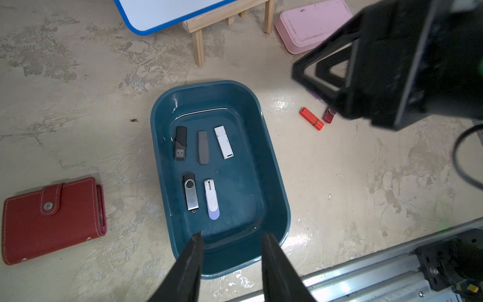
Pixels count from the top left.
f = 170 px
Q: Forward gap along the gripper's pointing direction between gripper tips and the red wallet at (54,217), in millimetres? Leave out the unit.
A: 96
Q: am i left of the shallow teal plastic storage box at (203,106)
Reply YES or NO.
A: NO.
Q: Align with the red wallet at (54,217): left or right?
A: left
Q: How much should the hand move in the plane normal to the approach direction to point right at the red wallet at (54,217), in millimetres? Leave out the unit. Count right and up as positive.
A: [-236, -89]
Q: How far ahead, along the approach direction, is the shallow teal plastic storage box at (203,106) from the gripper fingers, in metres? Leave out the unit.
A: 0.236
